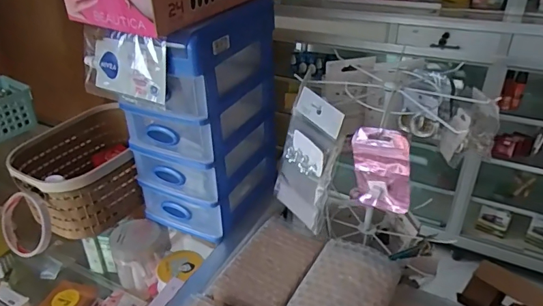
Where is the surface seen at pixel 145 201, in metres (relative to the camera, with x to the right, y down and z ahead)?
(-0.176, 0.067, 0.595)

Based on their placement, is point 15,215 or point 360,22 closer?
point 15,215

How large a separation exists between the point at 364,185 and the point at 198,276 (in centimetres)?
22.7

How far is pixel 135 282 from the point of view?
0.72 metres

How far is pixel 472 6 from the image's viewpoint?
1.63 m

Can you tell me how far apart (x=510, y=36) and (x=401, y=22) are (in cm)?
33.9

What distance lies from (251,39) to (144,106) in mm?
154

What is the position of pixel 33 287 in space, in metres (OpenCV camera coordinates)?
(-0.623, 0.351, 1.087)

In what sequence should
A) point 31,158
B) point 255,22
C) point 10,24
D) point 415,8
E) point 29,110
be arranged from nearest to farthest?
point 255,22 → point 31,158 → point 29,110 → point 10,24 → point 415,8

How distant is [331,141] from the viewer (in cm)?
47.3

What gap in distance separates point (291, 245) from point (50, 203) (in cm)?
30.4

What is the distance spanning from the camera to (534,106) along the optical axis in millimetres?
1661

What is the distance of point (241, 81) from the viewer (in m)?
0.52

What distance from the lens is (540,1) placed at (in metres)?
1.61

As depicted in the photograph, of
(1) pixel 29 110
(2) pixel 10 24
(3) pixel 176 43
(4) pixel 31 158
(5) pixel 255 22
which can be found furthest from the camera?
(2) pixel 10 24

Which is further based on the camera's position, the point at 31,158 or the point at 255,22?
the point at 31,158

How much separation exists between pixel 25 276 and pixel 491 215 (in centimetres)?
166.9

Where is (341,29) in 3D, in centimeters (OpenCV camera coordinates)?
(25.9, -46.6, 168.3)

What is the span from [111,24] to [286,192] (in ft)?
0.92

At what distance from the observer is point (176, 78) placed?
0.46 meters

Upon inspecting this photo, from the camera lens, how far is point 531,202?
1771 mm

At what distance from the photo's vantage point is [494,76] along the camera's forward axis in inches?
60.76

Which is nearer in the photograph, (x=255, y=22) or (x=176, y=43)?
(x=176, y=43)
